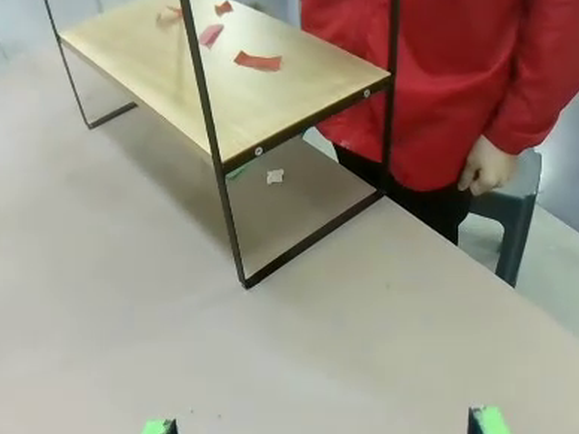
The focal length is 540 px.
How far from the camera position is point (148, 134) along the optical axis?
0.742 m

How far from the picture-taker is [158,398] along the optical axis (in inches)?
18.00

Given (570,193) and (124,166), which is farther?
(570,193)

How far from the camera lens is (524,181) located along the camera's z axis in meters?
1.282

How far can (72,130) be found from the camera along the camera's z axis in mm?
769

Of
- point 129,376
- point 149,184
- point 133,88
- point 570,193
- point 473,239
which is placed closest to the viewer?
point 129,376

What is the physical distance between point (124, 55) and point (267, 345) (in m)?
0.363

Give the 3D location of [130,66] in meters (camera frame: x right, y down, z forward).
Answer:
(-0.175, -0.169, 0.561)

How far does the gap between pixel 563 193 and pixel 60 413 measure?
1.865 metres

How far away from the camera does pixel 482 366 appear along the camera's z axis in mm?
461

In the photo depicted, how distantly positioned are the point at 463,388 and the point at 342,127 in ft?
1.577

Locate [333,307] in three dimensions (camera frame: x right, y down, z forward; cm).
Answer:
(4.3, 8.9, 51.8)

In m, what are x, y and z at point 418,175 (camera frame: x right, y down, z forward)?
(0.191, -0.064, 0.781)

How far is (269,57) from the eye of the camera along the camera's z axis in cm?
54.6

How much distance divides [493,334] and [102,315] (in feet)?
1.296

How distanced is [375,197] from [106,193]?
1.103 ft

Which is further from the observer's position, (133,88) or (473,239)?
(473,239)

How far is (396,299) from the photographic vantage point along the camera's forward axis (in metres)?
0.521

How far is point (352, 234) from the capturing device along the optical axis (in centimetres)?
58.5

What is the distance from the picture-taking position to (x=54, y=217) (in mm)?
636

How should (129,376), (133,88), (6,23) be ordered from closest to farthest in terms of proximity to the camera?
(129,376)
(133,88)
(6,23)

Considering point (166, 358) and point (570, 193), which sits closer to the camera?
point (166, 358)

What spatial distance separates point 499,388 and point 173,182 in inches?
17.63
